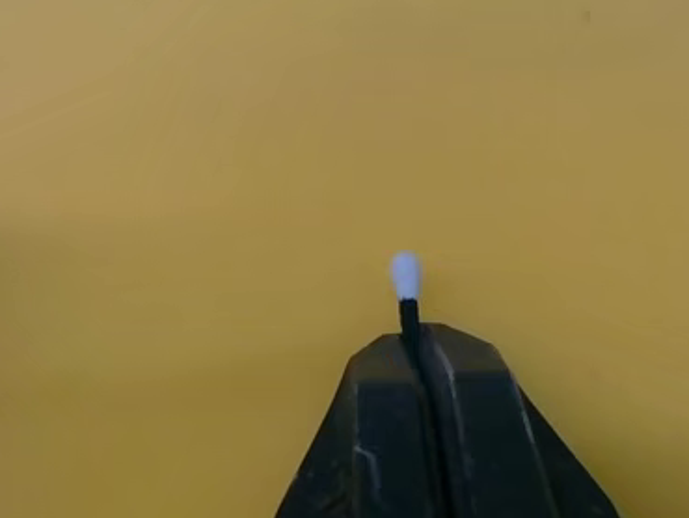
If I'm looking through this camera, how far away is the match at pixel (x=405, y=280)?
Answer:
About 0.111 m.
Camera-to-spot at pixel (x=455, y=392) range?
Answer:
About 0.074 m from the camera.
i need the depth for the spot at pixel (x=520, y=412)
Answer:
Depth: 0.071 m.
